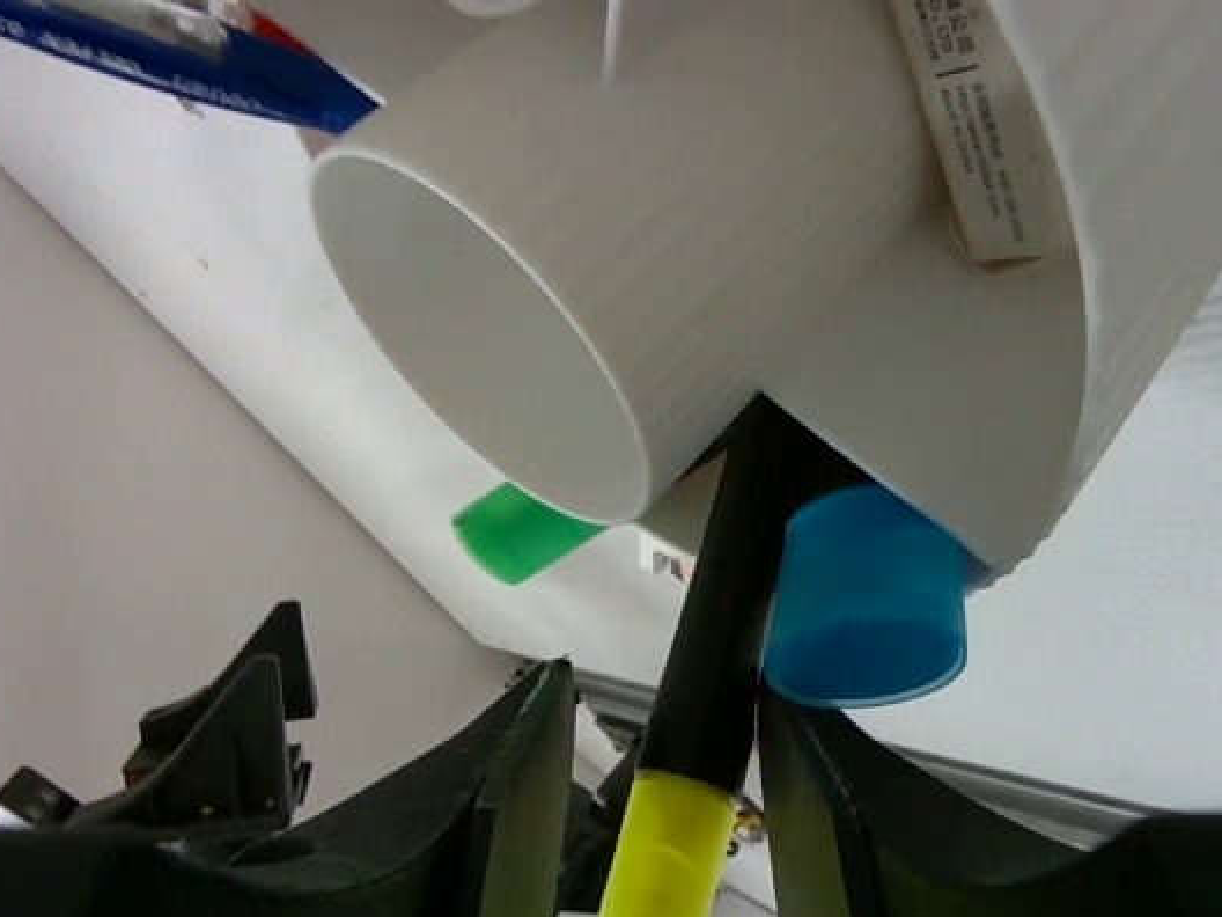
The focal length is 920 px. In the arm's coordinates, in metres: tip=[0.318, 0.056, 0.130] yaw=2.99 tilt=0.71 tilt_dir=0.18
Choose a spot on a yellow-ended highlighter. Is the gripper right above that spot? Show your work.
Yellow-ended highlighter: pixel (683, 862)
Spot straight below the gripper: (1032, 246)
Offset right in the picture: about 0.022 m (measured parallel to the ground, though from here the point appears left of the landing spot)
Offset up in the picture: about 0.009 m (measured parallel to the ground, though from here the point appears below the landing spot)
Picture right, in the arm's axes = (cos(yaw), sin(yaw)) = (cos(2.99), sin(2.99)) = (-0.989, 0.151)
Picture up, in the arm's axes = (-sin(yaw), cos(yaw)) = (-0.151, -0.989)
Move = offset right * picture right + offset up * picture up = 0.022 * (-0.989, 0.151) + 0.009 * (-0.151, -0.989) = (-0.023, -0.006) m
New position = tip + move = (0.318, 0.056) + (-0.023, -0.006) = (0.295, 0.050) m
Distance to move = sqrt((-0.023)^2 + (-0.006)^2) = 0.024 m
Lined up (within 0.02 m)? 0.024 >= 0.02, so no
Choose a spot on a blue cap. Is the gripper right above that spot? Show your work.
Blue cap: pixel (864, 598)
Spot straight below the gripper: (1032, 246)
Offset right in the picture: about 0.022 m (measured parallel to the ground, though from here the point appears left of the landing spot)
Offset up in the picture: about 0.031 m (measured parallel to the ground, though from here the point appears below the landing spot)
Picture right, in the arm's axes = (cos(yaw), sin(yaw)) = (cos(2.99), sin(2.99)) = (-0.989, 0.151)
Picture up, in the arm's axes = (-sin(yaw), cos(yaw)) = (-0.151, -0.989)
Move = offset right * picture right + offset up * picture up = 0.022 * (-0.989, 0.151) + 0.031 * (-0.151, -0.989) = (-0.026, -0.027) m
New position = tip + move = (0.318, 0.056) + (-0.026, -0.027) = (0.292, 0.029) m
Distance to move = sqrt((-0.026)^2 + (-0.027)^2) = 0.037 m
Lined up (within 0.02 m)? 0.037 >= 0.02, so no
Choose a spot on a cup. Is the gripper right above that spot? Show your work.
Cup: pixel (538, 255)
Spot straight below the gripper: (1032, 246)
Offset right in the picture: about -0.022 m
Offset up in the picture: about 0.071 m
Picture right, in the arm's axes = (cos(yaw), sin(yaw)) = (cos(2.99), sin(2.99)) = (-0.989, 0.151)
Picture up, in the arm's axes = (-sin(yaw), cos(yaw)) = (-0.151, -0.989)
Move = offset right * picture right + offset up * picture up = -0.022 * (-0.989, 0.151) + 0.071 * (-0.151, -0.989) = (0.011, -0.074) m
New position = tip + move = (0.318, 0.056) + (0.011, -0.074) = (0.329, -0.018) m
Distance to move = sqrt(0.011^2 + (-0.074)^2) = 0.075 m
Lined up (within 0.02 m)? 0.075 >= 0.02, so no
